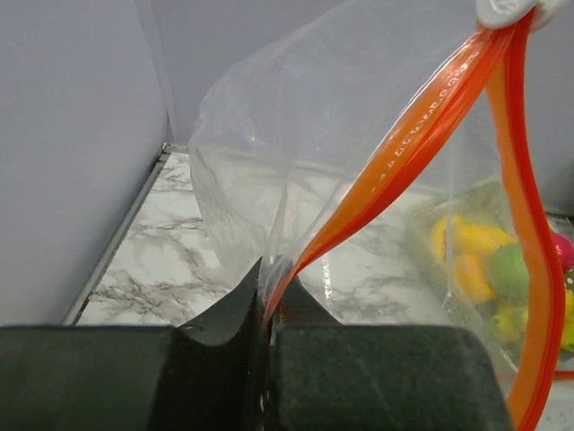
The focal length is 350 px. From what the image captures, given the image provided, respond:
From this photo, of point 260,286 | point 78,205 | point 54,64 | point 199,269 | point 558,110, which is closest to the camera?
point 260,286

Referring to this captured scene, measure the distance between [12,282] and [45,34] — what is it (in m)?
0.300

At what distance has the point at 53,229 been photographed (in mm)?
481

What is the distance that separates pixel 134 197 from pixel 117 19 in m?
0.315

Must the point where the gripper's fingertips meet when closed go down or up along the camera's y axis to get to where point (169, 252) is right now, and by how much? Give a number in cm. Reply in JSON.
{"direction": "down", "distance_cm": 3.8}

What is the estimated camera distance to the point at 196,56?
0.658 meters

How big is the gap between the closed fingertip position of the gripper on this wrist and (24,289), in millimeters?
454

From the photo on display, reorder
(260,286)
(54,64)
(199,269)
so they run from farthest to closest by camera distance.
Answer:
(199,269) > (54,64) > (260,286)

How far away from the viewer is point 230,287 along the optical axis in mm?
577

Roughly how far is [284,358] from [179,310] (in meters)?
0.555

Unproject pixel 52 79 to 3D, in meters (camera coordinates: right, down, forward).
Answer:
(-0.296, -0.175, 0.433)

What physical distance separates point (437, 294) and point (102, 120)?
2.059ft

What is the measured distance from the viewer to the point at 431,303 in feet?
1.962

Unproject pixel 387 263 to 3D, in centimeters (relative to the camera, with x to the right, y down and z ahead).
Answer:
(17.7, 7.9, 64.3)

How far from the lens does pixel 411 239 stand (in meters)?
0.685

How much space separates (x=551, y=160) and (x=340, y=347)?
2.896 feet

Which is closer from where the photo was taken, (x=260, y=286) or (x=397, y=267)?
(x=260, y=286)

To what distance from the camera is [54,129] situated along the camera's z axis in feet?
1.479

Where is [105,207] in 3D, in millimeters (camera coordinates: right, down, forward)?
(-318, -21, 600)

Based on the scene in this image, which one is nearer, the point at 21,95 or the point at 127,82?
the point at 21,95

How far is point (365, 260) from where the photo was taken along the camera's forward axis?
0.643m

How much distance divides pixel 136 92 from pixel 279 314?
66.5cm

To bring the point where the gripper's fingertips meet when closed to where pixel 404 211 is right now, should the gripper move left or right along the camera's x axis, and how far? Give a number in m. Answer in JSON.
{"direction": "right", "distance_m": 0.246}

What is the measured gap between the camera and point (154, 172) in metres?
0.736

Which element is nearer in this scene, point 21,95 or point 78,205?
point 21,95

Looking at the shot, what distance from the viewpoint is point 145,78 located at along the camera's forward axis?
65.5 centimetres

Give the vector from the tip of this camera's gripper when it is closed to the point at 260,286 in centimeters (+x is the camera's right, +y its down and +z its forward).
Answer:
(-0.2, 0.1, -4.4)
